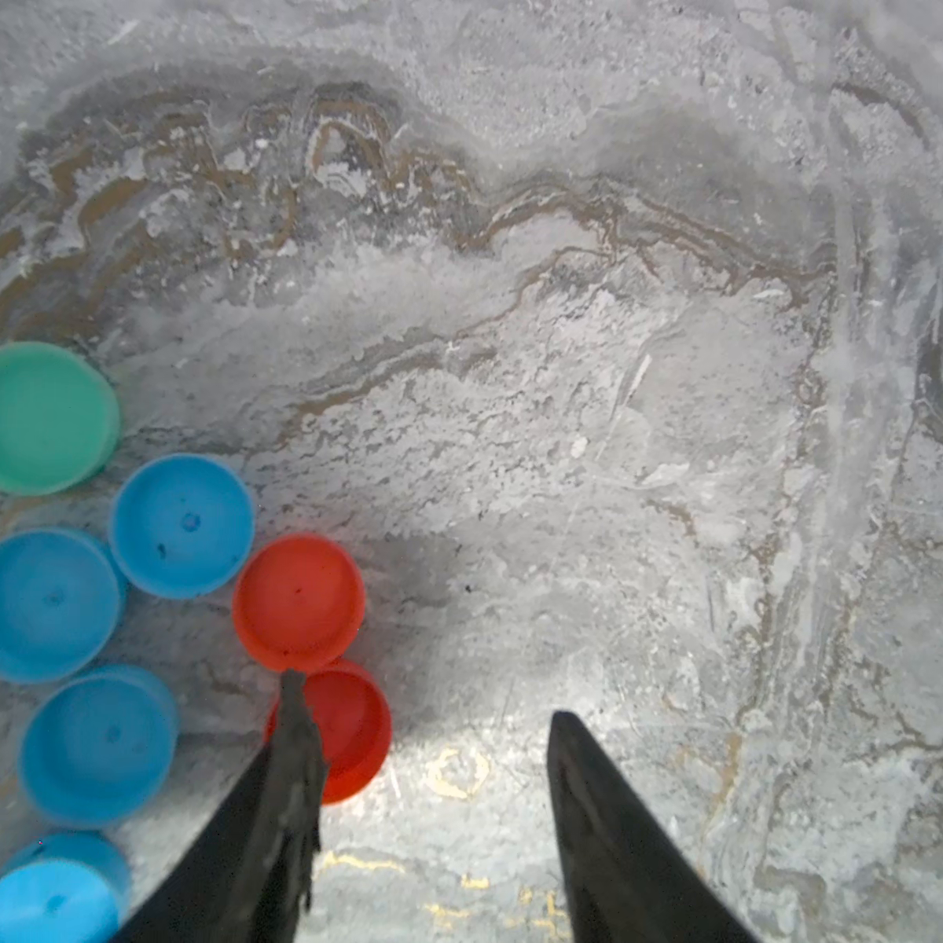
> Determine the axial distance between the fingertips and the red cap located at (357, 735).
about 0.5 inches
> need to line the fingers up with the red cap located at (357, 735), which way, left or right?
left
